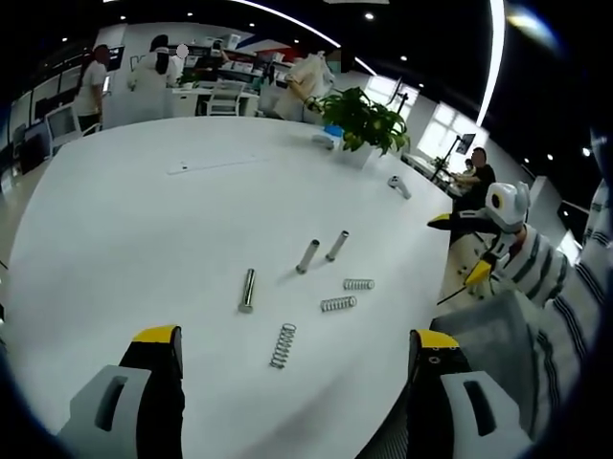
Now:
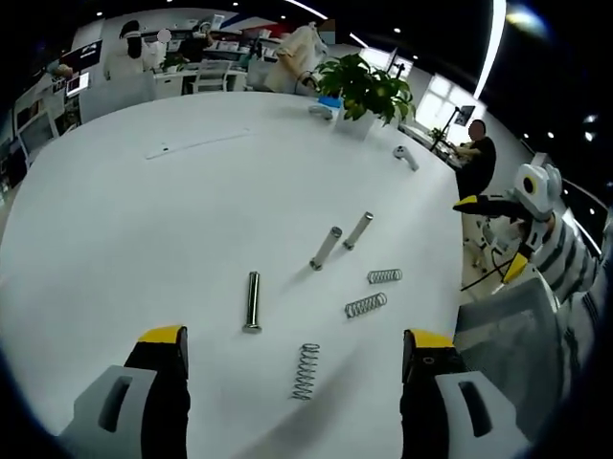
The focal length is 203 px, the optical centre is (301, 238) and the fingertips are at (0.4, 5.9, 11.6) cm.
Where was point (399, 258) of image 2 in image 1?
[375, 271]
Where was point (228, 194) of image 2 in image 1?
[236, 210]
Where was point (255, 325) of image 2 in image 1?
[249, 305]
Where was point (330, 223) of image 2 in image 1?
[314, 236]
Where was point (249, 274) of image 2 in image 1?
[247, 270]
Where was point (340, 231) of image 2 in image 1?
[318, 243]
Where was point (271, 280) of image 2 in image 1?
[264, 277]
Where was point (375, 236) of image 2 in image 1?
[356, 252]
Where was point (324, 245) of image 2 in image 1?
[306, 253]
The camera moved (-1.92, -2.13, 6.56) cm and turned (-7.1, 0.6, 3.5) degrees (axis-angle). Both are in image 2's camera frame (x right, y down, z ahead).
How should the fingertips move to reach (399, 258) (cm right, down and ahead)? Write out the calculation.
In image 1: (375, 271)
Lens distortion: too large to triangulate
Depth by eye ≈ 28.8 cm
Right of the camera ≈ 15.3 cm
Down from the camera ≈ 3.2 cm
From the fingertips = (right, down, depth) − fingertips = (15.3, 3.2, 28.8) − (0.4, 5.9, 11.6) = (14.9, -2.7, 17.2) cm
Would the fingertips close on that exact spot? no
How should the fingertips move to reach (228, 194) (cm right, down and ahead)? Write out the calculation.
In image 1: (236, 210)
Lens distortion: small
With the camera's turn undone = (236, 210) rotated by (7.1, -0.6, -3.5) degrees = (230, 188)
Disparity in y = 188 − 194 = -6 px, too small to triangulate
Depth by eye ≈ 27.2 cm
Right of the camera ≈ -10.5 cm
Down from the camera ≈ -6.2 cm
From the fingertips = (right, down, depth) − fingertips = (-10.5, -6.2, 27.2) − (0.4, 5.9, 11.6) = (-10.9, -12.1, 15.6) cm
Would the fingertips close on that exact spot? no
